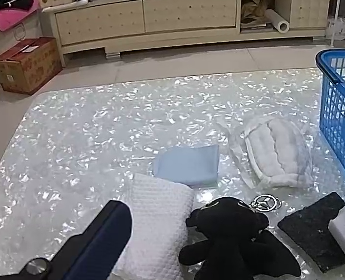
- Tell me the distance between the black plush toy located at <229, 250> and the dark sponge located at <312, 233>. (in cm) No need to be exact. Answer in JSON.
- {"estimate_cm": 10}
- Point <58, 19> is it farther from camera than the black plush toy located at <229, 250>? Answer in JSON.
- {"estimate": true}
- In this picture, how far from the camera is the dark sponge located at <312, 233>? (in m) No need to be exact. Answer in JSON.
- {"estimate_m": 0.30}
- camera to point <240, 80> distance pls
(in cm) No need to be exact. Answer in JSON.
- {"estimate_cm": 60}
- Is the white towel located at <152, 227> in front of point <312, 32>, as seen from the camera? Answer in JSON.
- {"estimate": true}
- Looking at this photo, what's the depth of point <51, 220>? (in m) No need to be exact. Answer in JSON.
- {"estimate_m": 0.38}
